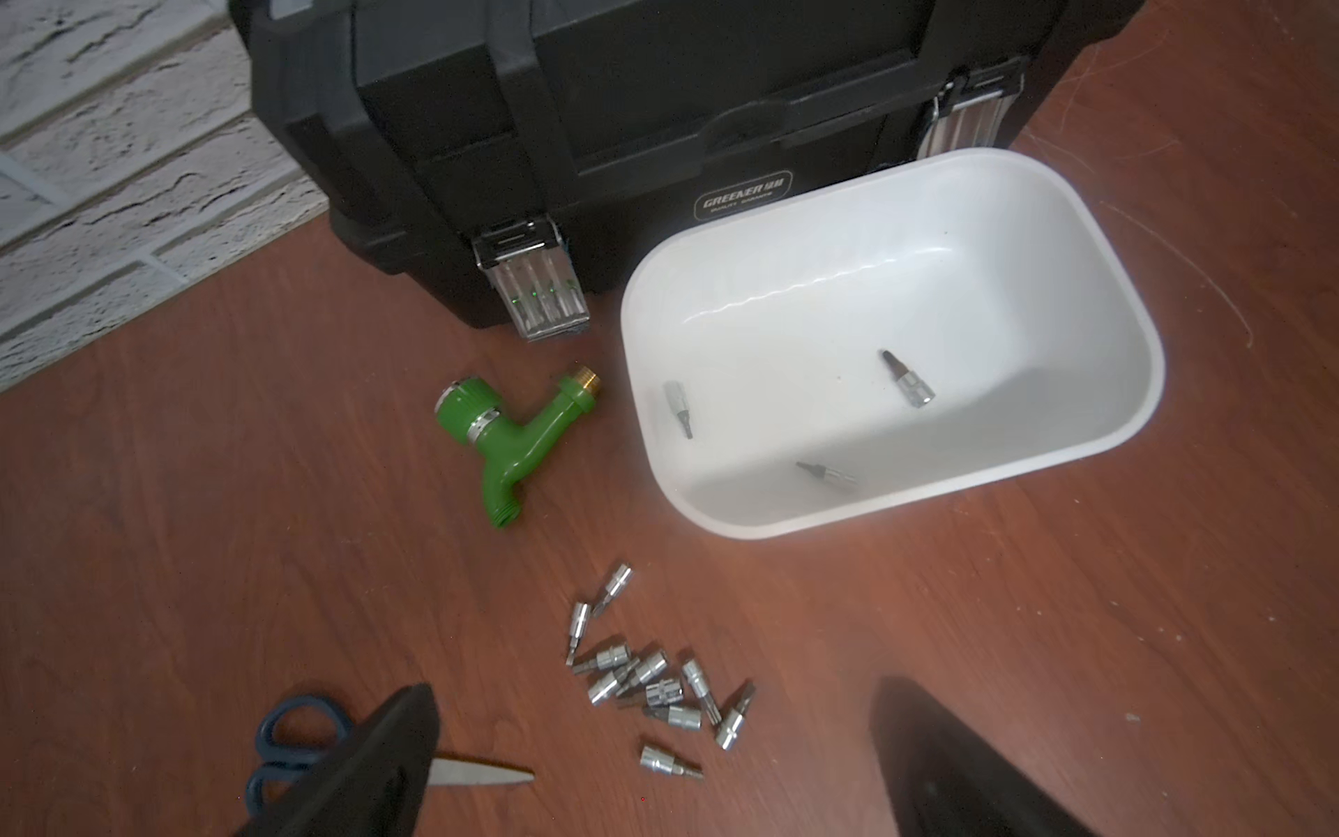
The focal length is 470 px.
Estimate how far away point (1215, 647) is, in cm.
23.9
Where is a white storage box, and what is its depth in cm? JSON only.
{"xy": [946, 259], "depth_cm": 30.8}
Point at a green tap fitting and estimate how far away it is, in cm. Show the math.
Location: (513, 446)
Endpoints: (452, 384), (548, 451)
Apparent span = √((548 − 452)² + (451 − 384)²) = 117 px
Real span ≈ 7.1 cm
Distance = focal length × real span / apparent span = 470 × 7.1 / 117 = 28.5 cm
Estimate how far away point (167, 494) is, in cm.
34.7
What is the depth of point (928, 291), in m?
0.304
